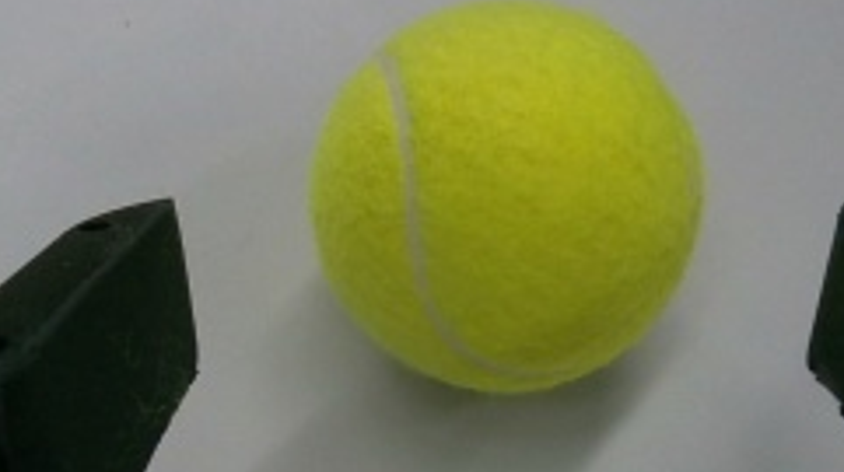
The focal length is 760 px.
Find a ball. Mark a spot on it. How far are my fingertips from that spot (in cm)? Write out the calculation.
Where the fingertips would meet: pixel (488, 274), depth ≈ 10.8 cm
Ball: pixel (509, 194), depth ≈ 10.5 cm
Forward = object depth - fingertip depth = 10.5 - 10.8 = -0.3 cm
Right of the fingertips ≈ 0.3 cm
Down from the fingertips ≈ -1.1 cm
Total distance = sqrt(forward^2 + right^2 + down^2) = sqrt((-0.3)^2 + 0.3^2 + (-1.1)^2) = 1.2 cm
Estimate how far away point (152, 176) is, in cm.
16.9
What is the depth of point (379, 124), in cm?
11.2
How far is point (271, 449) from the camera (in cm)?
14.2
